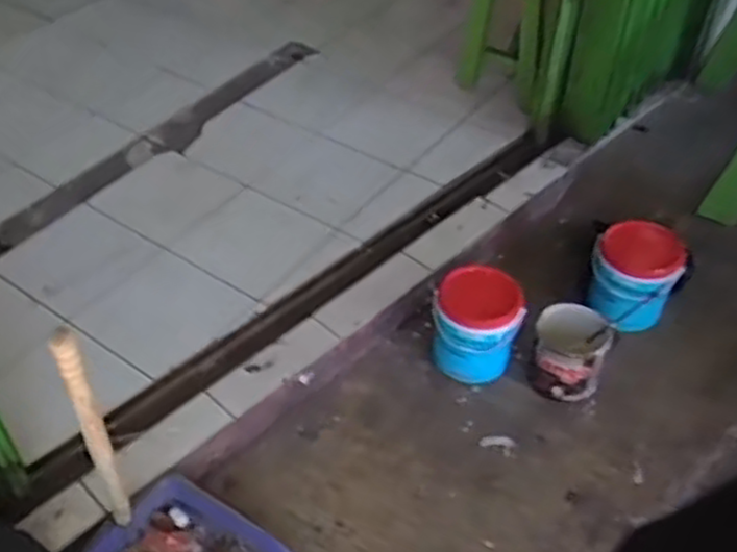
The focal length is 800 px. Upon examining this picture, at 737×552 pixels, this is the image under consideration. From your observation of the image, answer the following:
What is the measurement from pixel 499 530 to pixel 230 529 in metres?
0.499

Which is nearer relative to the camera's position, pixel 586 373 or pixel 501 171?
pixel 586 373

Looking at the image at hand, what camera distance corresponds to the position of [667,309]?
5.974 ft

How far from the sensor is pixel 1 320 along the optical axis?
1.750 meters

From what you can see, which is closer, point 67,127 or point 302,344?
point 302,344

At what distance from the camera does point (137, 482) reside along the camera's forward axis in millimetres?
1476

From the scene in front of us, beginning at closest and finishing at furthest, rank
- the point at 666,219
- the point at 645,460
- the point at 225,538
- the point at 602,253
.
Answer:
the point at 225,538 < the point at 645,460 < the point at 602,253 < the point at 666,219

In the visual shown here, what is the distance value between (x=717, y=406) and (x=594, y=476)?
0.379 meters

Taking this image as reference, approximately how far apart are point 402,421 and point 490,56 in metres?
1.159

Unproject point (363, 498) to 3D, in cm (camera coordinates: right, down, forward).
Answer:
(-1.0, 42.7, 153.9)

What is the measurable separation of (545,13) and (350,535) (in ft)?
4.801

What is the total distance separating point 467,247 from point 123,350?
857 mm

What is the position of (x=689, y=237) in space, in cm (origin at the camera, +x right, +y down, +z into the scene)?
(76.4, -9.1, 195.4)

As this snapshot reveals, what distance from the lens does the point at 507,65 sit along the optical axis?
7.623 ft

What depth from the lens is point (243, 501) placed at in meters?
1.512

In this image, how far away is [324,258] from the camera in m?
1.947

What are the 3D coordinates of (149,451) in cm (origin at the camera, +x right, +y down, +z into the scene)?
(-42.0, 33.7, 151.5)

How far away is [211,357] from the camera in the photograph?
1.664 metres

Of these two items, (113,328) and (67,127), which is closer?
(113,328)

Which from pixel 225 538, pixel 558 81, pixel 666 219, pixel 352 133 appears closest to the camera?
pixel 225 538

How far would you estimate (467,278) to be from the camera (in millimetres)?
1744

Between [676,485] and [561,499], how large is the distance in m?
0.248

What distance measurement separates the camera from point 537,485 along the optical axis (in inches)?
61.68
